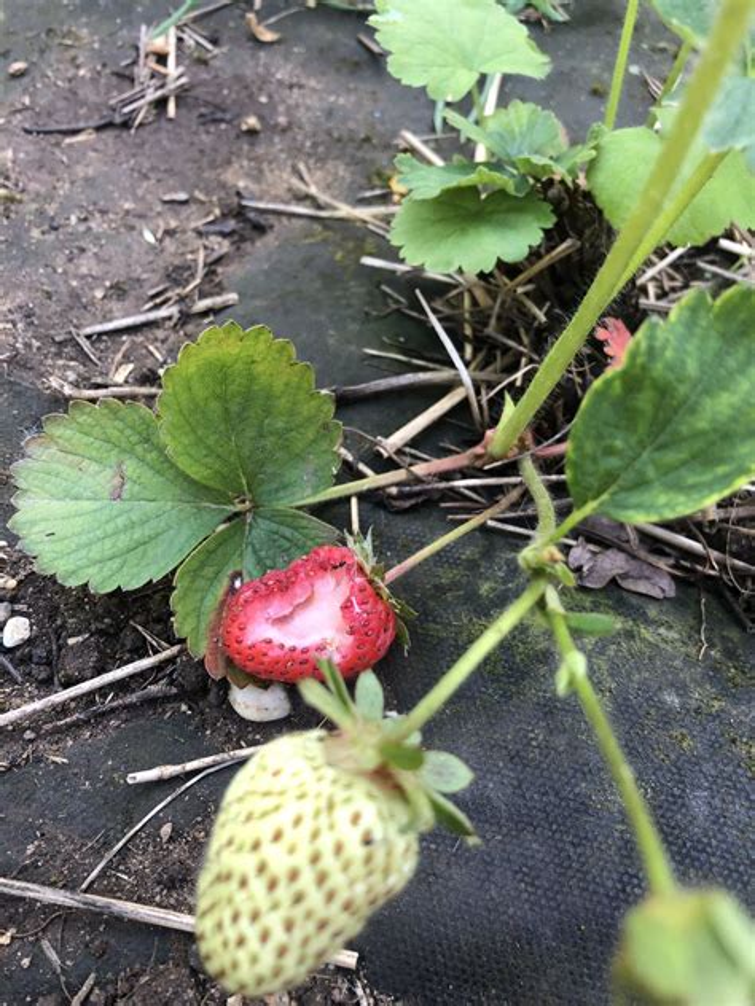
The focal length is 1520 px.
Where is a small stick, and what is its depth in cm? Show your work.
Pixel: (142, 823)
Edges: (78, 889), (223, 764)
Apparent size = √((223 - 78)² + (889 - 764)²) = 191 px
Physical size ≈ 3.2 cm
Distance = focal length × physical size / apparent size = 1520 × 3.2 / 191 = 25.5 cm
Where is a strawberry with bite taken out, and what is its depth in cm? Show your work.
Pixel: (309, 618)
Edges: (220, 637), (391, 600)
Apparent size = √((391 - 220)² + (637 - 600)²) = 175 px
Physical size ≈ 2.9 cm
Distance = focal length × physical size / apparent size = 1520 × 2.9 / 175 = 25.2 cm
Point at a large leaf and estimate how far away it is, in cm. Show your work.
Pixel: (109, 499)
Edges: (24, 459), (198, 541)
Apparent size = √((198 - 24)² + (541 - 459)²) = 192 px
Physical size ≈ 3.5 cm
Distance = focal length × physical size / apparent size = 1520 × 3.5 / 192 = 27.7 cm
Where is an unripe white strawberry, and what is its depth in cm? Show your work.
Pixel: (298, 865)
Edges: (225, 986), (352, 772)
Apparent size = √((352 - 225)² + (986 - 772)²) = 249 px
Physical size ≈ 3.4 cm
Distance = focal length × physical size / apparent size = 1520 × 3.4 / 249 = 20.8 cm
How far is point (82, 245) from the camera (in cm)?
34.2
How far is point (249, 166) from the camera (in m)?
0.368
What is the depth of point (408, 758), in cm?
20.8
